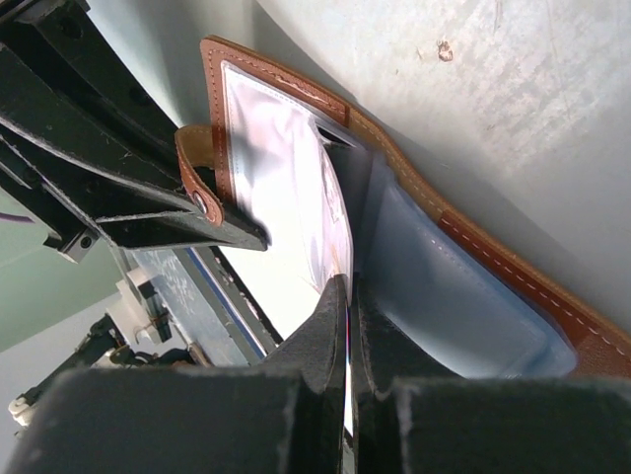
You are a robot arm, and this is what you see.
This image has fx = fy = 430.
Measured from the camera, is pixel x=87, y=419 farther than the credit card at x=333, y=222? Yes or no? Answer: no
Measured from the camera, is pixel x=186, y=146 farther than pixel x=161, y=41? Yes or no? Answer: no
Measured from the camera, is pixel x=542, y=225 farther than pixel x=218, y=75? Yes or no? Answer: no
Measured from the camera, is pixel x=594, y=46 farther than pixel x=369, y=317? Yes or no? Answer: no
